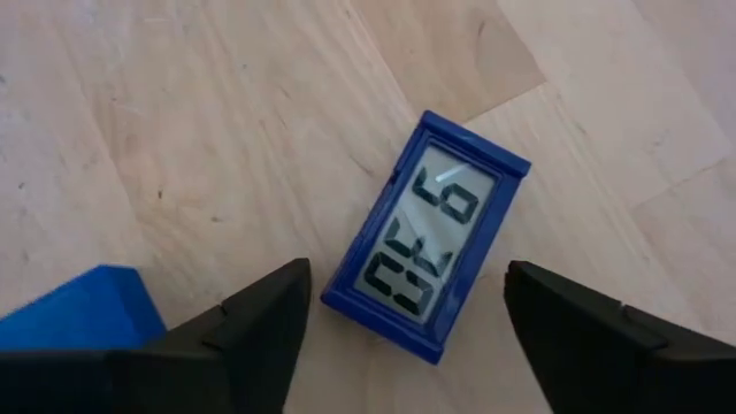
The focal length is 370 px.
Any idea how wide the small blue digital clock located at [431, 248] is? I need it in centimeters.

~3.4 cm.

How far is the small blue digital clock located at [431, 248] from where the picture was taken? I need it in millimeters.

~104 mm.

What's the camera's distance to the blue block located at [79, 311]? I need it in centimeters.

~9.3 cm.

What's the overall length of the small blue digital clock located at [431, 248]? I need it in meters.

~0.061 m.

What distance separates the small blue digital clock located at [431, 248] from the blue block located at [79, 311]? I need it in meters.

~0.092 m.

